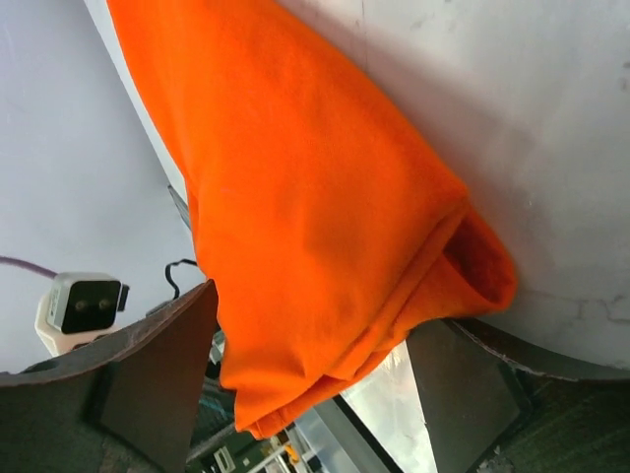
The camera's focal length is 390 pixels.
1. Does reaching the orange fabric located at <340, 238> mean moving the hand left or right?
Right
